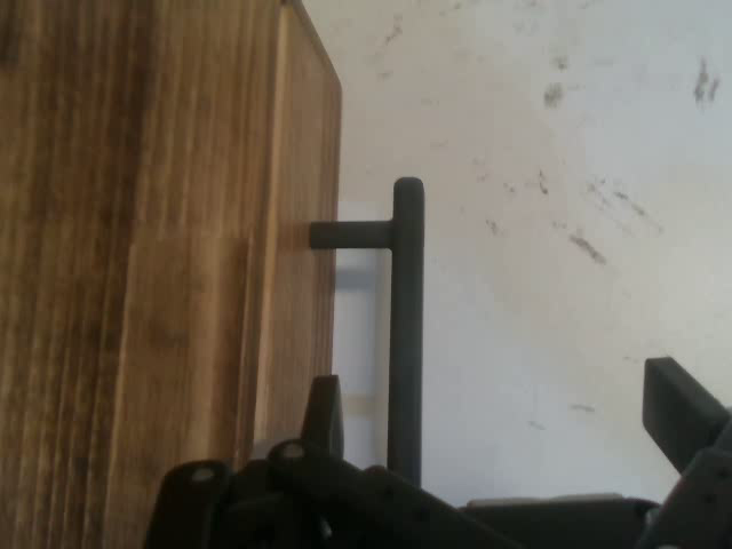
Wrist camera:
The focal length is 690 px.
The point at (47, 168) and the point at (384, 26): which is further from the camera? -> point at (384, 26)
